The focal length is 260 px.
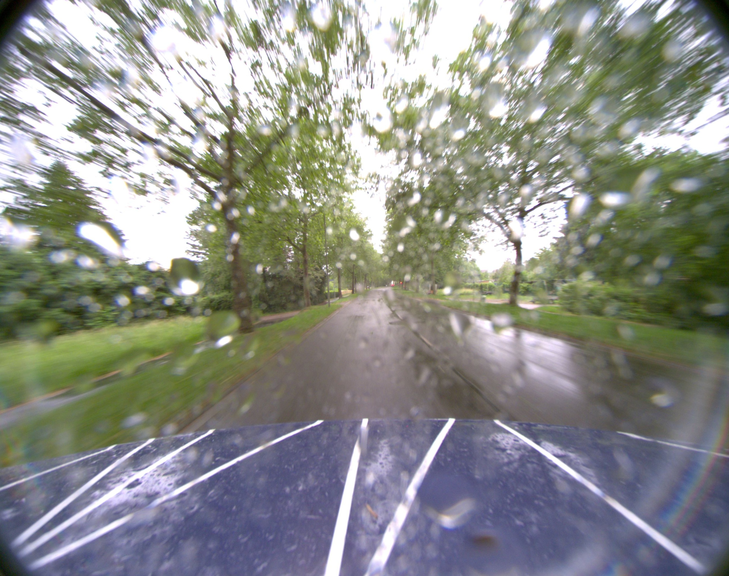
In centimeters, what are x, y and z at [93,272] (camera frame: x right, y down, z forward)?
(-2157, -149, 2027)

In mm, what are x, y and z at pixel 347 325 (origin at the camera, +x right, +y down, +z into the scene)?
(-841, 1571, 11740)

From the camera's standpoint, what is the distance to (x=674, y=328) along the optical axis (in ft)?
39.6

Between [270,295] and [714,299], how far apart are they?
113 feet

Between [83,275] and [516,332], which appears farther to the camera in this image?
[83,275]

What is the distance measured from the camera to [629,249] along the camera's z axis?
1110 centimetres

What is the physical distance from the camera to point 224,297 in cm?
3128

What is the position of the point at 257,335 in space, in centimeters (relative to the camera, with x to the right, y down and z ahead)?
(-377, 158, 893)

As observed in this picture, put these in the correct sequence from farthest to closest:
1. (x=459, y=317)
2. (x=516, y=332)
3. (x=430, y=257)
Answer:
(x=430, y=257)
(x=459, y=317)
(x=516, y=332)

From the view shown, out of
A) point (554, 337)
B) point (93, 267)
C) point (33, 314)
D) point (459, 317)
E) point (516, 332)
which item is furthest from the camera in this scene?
point (93, 267)

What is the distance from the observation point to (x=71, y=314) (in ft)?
55.1

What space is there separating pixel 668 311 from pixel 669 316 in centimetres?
26

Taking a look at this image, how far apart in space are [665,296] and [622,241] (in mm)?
4055

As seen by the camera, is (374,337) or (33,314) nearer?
(374,337)

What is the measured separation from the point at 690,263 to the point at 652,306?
307 centimetres

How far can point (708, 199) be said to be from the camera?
34.6 ft

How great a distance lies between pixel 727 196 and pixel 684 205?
1700 millimetres

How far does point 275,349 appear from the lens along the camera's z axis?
6998 mm

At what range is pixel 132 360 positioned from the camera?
1083cm

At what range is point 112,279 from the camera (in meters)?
19.8

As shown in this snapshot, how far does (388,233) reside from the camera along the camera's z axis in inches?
1359

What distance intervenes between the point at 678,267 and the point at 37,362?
27593 millimetres

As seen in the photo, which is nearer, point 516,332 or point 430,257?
point 516,332
